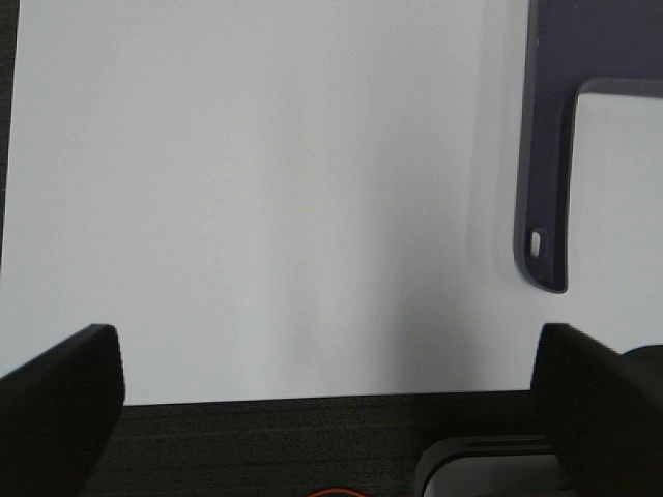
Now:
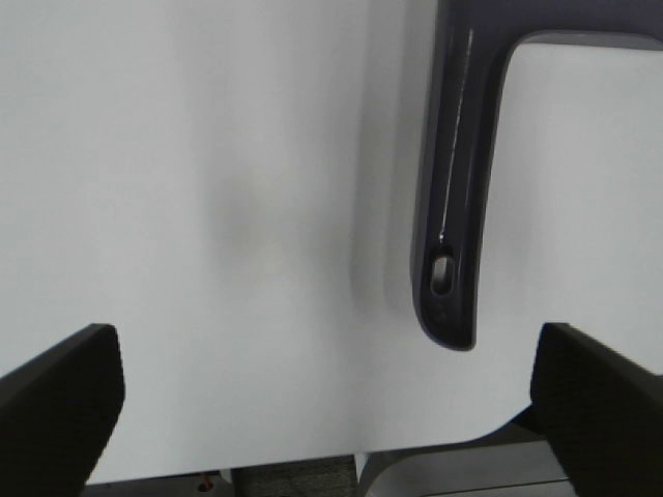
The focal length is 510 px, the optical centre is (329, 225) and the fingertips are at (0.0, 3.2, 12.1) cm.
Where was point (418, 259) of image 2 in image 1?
[520, 235]
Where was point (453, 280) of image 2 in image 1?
[547, 247]
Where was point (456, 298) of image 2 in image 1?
[550, 258]
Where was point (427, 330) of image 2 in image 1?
[530, 280]
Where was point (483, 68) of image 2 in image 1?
[560, 102]
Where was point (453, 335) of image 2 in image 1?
[549, 283]
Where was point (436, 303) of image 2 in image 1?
[535, 263]
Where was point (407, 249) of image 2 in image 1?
[510, 232]
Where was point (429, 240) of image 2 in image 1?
[528, 221]
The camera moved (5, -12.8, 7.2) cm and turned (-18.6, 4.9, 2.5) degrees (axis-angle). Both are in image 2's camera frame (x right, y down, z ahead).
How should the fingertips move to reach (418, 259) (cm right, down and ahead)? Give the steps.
Match in image 1: (520, 235)
Lens distortion: small
With the camera's turn undone = (520, 235) rotated by (18.6, -4.9, -2.5) degrees = (476, 59)
Disparity in y = 59 - 259 = -200 px
Pixels from centre = 59 - 225 = -166 px
Depth = (focal length * move down - pixels from centre * move ahead) / disparity = (510 * (-12.8) - (-166) * 7.2) / (-200) = (-6528 - (-1195.2)) / (-200) = -5332.8 / (-200) = 26.7 cm
Right of the camera = (x - centre x) * depth / focal length = (418 - 329) * 26.7 / 510 = 4.7 cm
Down from the camera = (y - centre y) * depth / focal length = (259 - 225) * 26.7 / 510 = 1.8 cm
Offset = (right, down, depth) - fingertips = (4.7, 1.8, 26.7) - (0.0, 3.2, 12.1) = (4.7, -1.4, 14.6) cm
Is that point where the fingertips would close? no
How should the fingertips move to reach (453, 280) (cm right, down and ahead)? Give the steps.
Match in image 1: (547, 247)
Lens distortion: small
With the camera's turn undone = (547, 247) rotated by (18.6, -4.9, -2.5) degrees = (502, 71)
Disparity in y = 71 - 280 = -209 px
Pixels from centre = 71 - 225 = -154 px
Depth = (focal length * move down - pixels from centre * move ahead) / disparity = (510 * (-12.8) - (-154) * 7.2) / (-209) = (-6528 - (-1108.8)) / (-209) = -5419.2 / (-209) = 25.9 cm
Right of the camera = (x - centre x) * depth / focal length = (453 - 329) * 25.9 / 510 = 6.3 cm
Down from the camera = (y - centre y) * depth / focal length = (280 - 225) * 25.9 / 510 = 2.8 cm
Offset = (right, down, depth) - fingertips = (6.3, 2.8, 25.9) - (0.0, 3.2, 12.1) = (6.3, -0.4, 13.8) cm
Is that point where the fingertips would close? no
